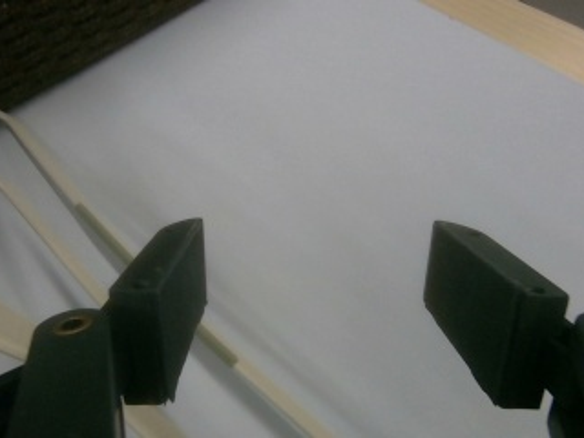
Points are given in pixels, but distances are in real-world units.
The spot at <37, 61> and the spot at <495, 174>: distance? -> I get 0.354 m.
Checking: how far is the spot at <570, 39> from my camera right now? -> It's 0.369 m away.
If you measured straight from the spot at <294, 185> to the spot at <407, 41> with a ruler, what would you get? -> 0.177 m or so.
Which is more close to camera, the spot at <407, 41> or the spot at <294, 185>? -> The spot at <294, 185>, by the look of it.
